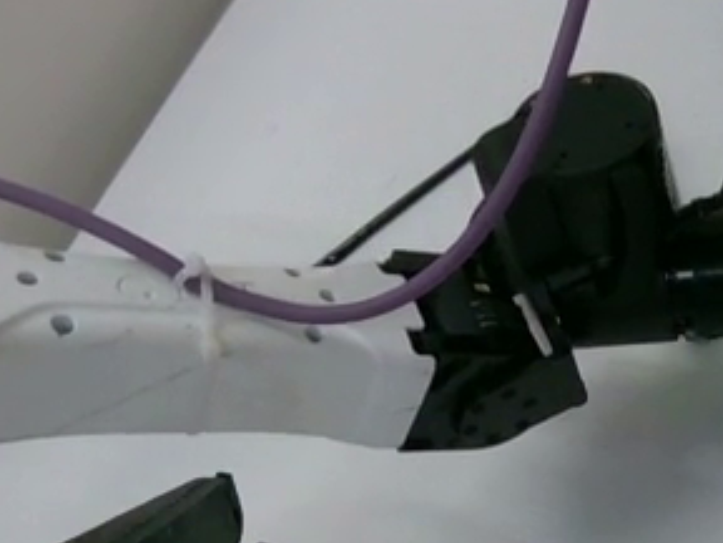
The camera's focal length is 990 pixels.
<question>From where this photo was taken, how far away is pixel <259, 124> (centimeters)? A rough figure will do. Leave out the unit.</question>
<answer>83</answer>
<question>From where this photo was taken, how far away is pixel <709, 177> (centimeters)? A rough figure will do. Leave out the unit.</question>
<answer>54</answer>
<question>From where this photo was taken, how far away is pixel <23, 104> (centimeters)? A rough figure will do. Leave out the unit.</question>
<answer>91</answer>
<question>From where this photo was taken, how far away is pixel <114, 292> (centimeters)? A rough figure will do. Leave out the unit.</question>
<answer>35</answer>
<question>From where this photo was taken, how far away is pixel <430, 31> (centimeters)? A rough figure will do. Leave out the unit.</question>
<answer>77</answer>
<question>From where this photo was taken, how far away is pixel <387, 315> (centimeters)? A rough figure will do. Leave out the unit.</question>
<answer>39</answer>
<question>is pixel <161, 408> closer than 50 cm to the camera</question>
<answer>Yes.</answer>
